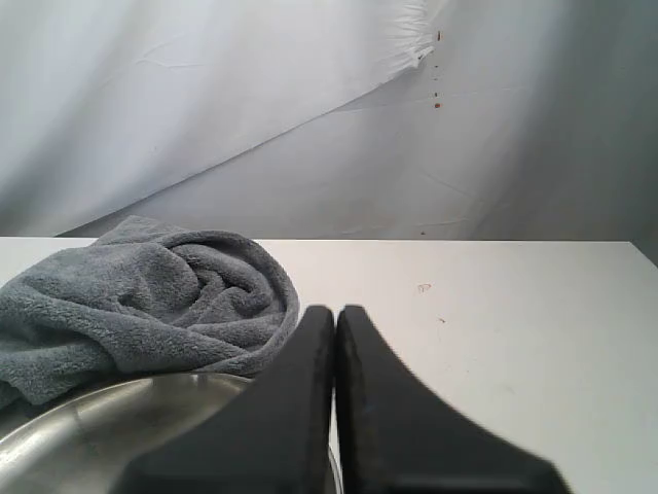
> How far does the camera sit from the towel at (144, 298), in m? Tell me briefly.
The estimated depth of the towel at (144, 298) from the camera is 0.484 m.
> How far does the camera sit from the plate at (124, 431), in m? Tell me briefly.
The estimated depth of the plate at (124, 431) from the camera is 0.388 m.
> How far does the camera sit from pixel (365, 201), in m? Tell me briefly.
The estimated depth of pixel (365, 201) from the camera is 0.954 m.
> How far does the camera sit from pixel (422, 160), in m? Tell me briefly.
The estimated depth of pixel (422, 160) from the camera is 0.910 m.
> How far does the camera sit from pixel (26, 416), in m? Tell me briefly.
The estimated depth of pixel (26, 416) from the camera is 0.404 m.
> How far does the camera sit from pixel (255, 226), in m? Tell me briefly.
The estimated depth of pixel (255, 226) from the camera is 0.994 m.
